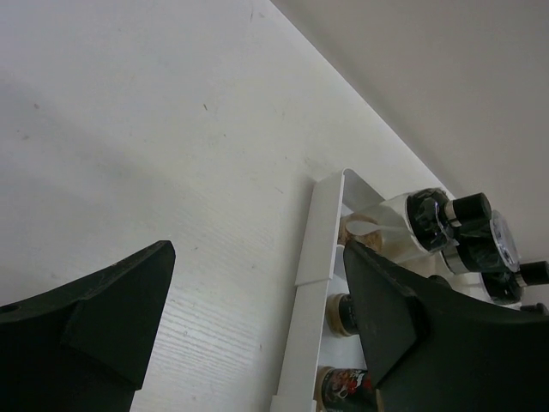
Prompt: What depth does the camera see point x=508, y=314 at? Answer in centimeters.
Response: About 6.6 centimeters from the camera.

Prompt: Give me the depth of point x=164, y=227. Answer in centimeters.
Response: Its depth is about 24.3 centimeters.

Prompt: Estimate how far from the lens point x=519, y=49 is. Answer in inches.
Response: That's 17.6 inches.

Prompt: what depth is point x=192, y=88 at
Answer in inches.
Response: Close to 12.0 inches.

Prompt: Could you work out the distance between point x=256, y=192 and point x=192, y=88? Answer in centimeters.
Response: roughly 11.2 centimeters

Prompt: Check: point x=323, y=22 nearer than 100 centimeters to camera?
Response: yes

